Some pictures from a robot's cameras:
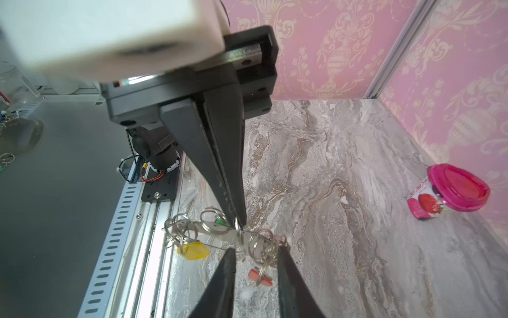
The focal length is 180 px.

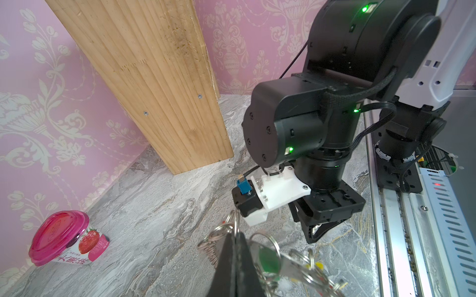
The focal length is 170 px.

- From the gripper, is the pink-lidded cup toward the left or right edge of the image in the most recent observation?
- Left
